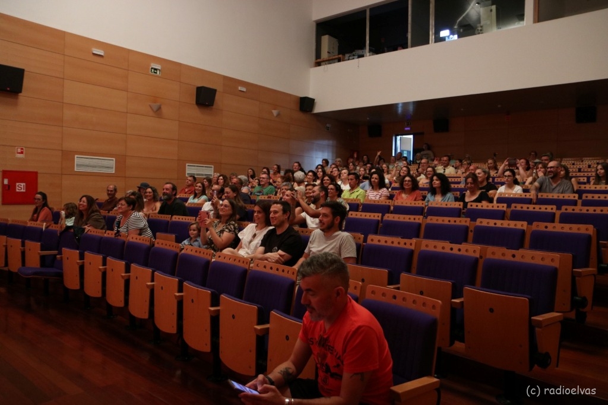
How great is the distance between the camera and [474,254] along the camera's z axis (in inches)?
91.3

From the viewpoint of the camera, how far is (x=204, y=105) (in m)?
7.83

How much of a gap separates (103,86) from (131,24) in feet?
3.81

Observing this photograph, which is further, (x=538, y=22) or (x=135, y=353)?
(x=538, y=22)

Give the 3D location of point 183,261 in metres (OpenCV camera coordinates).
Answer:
(-0.76, 0.37, 2.63)

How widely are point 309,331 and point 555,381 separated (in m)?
1.21

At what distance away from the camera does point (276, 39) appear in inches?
355

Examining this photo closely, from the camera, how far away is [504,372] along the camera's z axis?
5.98ft

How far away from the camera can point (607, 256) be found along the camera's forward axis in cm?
288

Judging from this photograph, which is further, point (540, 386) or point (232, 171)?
point (232, 171)

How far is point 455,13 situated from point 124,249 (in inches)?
291

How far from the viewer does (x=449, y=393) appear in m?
1.87

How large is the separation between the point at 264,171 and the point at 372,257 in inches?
157

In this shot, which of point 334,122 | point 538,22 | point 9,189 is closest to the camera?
point 9,189

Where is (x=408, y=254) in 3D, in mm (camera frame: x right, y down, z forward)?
(613, 305, 2441)

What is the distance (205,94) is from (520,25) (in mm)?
5566

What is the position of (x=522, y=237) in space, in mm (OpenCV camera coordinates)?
(1433, 232, 2727)

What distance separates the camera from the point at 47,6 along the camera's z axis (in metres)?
5.83

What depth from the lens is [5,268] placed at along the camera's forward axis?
4.45 metres

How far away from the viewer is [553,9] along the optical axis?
6820mm

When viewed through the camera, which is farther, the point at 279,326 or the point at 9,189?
the point at 9,189

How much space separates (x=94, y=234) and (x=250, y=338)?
7.87 ft

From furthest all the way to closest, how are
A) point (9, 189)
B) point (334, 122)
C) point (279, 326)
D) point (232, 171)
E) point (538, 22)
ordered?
point (334, 122), point (232, 171), point (538, 22), point (9, 189), point (279, 326)
